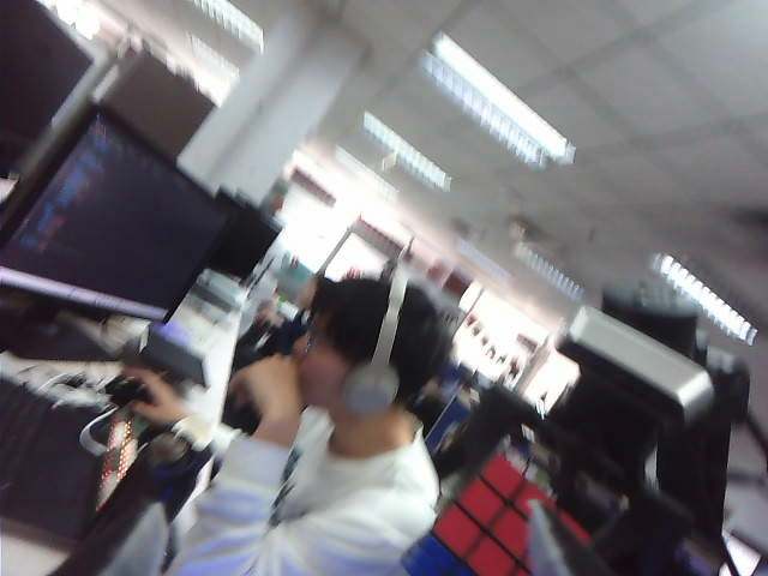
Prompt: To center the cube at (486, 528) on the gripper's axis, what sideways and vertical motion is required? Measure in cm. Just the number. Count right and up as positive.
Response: (5.3, -15.0)

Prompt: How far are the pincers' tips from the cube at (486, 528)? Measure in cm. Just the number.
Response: 19.5

